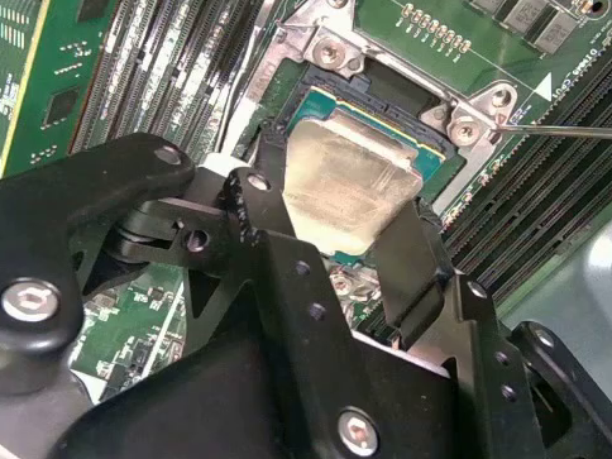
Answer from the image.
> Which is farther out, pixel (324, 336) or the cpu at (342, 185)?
the cpu at (342, 185)
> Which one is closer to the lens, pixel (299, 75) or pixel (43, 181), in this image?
pixel (43, 181)
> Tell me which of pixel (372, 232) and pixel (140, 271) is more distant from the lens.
pixel (372, 232)
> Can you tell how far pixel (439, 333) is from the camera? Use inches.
4.3 inches
